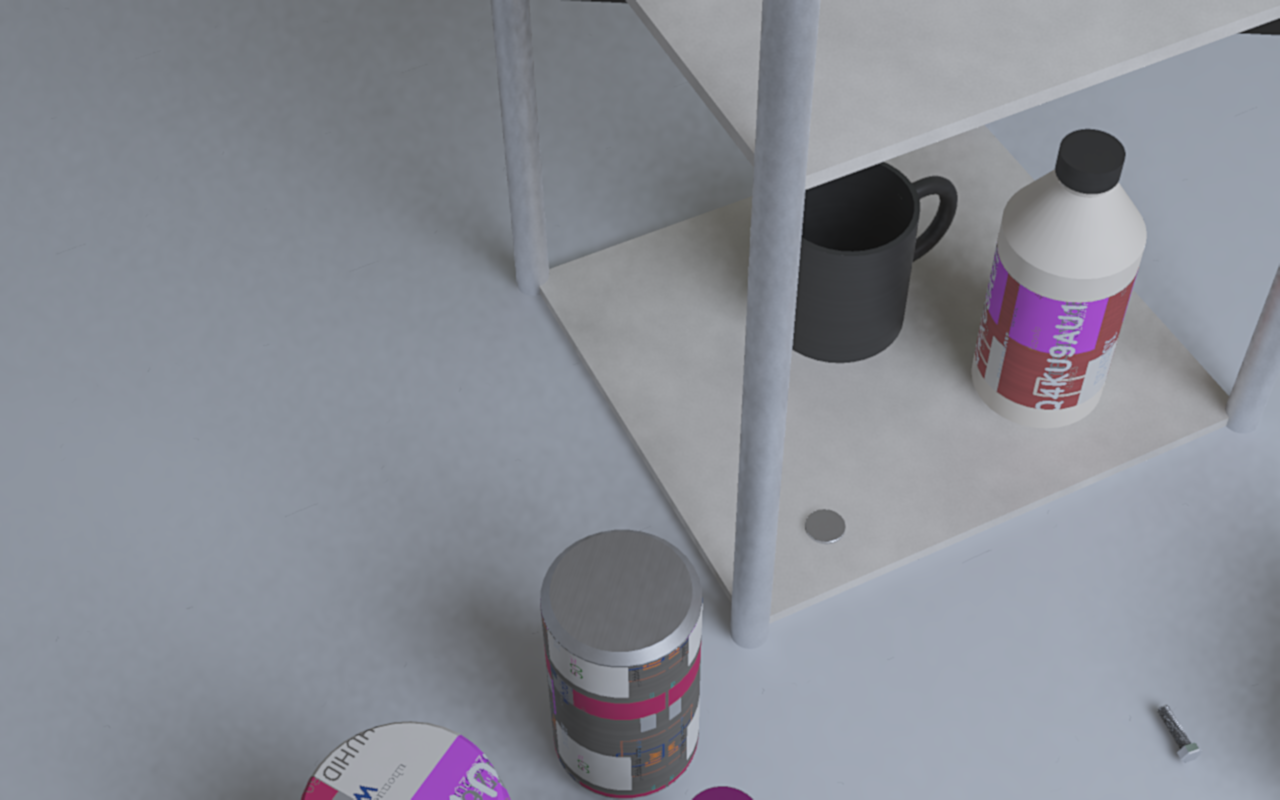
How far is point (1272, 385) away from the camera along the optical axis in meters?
0.912

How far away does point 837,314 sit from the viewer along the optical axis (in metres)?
0.934

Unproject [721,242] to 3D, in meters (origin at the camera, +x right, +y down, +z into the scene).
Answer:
(0.046, -0.088, 1.020)

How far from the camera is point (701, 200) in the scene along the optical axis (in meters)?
1.051

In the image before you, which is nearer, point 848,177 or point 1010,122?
point 848,177

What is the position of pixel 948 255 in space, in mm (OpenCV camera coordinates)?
(171, -80, 1012)

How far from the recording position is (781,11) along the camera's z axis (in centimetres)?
56.9

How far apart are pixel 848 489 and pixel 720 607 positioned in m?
0.093

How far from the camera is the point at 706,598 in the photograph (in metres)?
0.879

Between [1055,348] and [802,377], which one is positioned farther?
[802,377]

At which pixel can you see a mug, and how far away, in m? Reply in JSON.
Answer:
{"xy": [867, 284], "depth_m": 0.918}

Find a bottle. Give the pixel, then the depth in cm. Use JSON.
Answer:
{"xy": [1059, 287], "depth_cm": 85.4}

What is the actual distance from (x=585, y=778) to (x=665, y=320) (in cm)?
27.9

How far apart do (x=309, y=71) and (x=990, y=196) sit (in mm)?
422

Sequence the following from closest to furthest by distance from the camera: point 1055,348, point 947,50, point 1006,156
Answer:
point 947,50 → point 1055,348 → point 1006,156

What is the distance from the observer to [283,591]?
88.5 cm

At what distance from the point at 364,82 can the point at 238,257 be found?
15.8 centimetres

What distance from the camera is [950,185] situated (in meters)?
0.955

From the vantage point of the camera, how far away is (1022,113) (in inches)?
43.09
